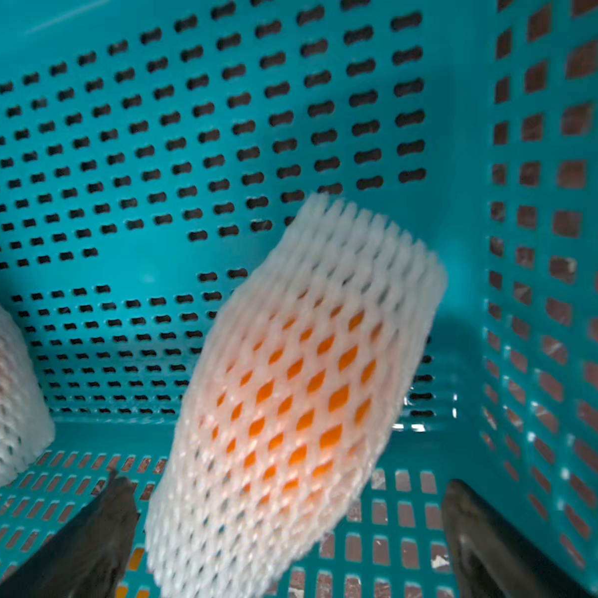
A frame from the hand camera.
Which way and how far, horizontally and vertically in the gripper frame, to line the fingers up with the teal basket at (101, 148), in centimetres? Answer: left by 8.1 cm, up by 7.8 cm
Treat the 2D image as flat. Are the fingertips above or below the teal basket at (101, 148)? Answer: below
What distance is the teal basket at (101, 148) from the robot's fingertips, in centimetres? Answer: roughly 14.7 cm
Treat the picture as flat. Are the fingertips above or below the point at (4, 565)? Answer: above
